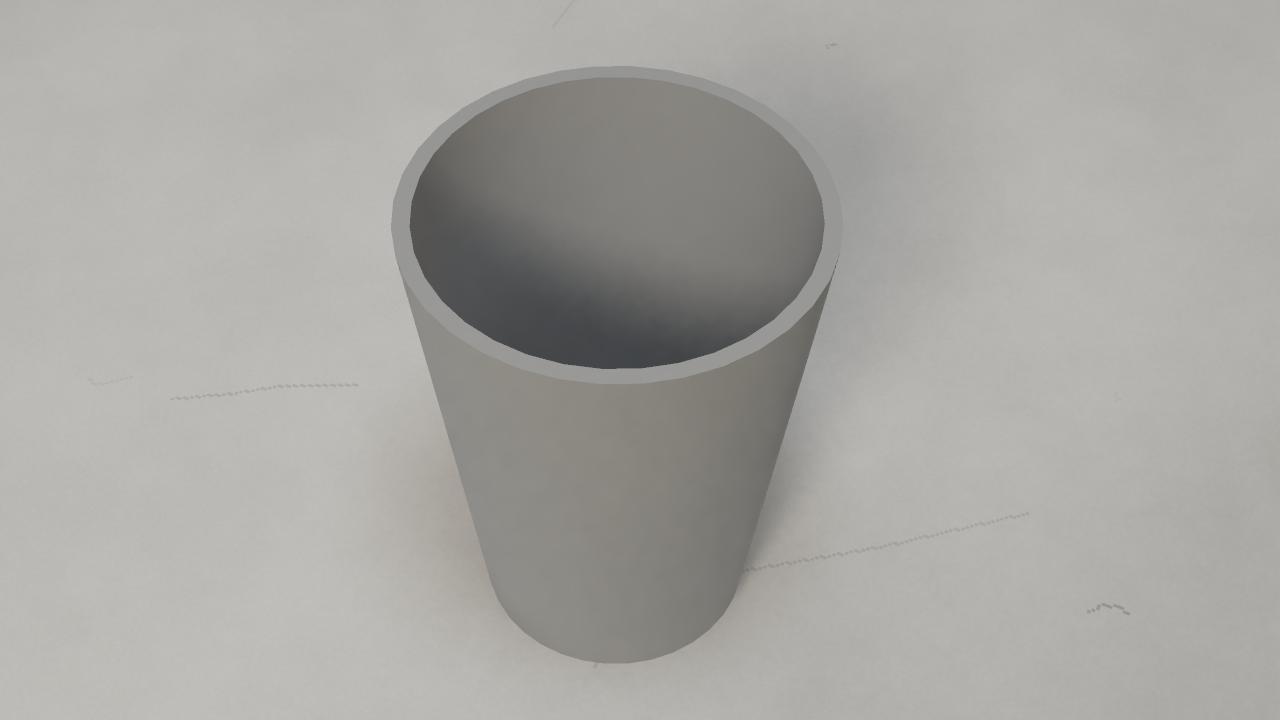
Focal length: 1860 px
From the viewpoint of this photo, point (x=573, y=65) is 19 in away.
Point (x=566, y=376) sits 11 in from the camera.
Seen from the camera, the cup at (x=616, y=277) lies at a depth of 14 in.
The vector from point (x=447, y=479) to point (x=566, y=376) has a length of 4 in.
